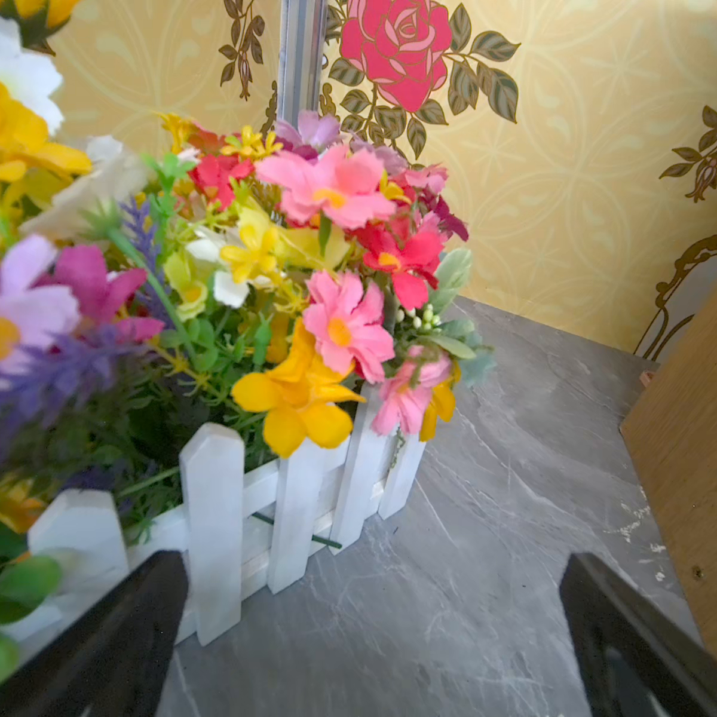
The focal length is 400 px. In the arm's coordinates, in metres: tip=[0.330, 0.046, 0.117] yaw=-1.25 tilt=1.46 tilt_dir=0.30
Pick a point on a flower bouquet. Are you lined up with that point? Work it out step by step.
Flower bouquet: at (66, 364)
Where the gripper would land if lowered vertically: below the image
Error right in the image ≈ -0.058 m
Error up in the image ≈ 0.002 m
Image right, in the arm's axes = (cos(yaw), sin(yaw)) = (cos(-1.25), sin(-1.25)) = (0.315, -0.949)
Image up, in the arm's axes = (-sin(yaw), cos(yaw)) = (0.949, 0.315)
Move = error right * image right + error up * image up = -0.058 * (0.315, -0.949) + 0.002 * (0.949, 0.315) = (-0.016, 0.056) m
New position = tip + move = (0.330, 0.046) + (-0.016, 0.056) = (0.314, 0.102) m
Length of the move = sqrt((-0.016)^2 + 0.056^2) = 0.058 m
Lined up (within 0.02 m)? 0.058 >= 0.02, so no
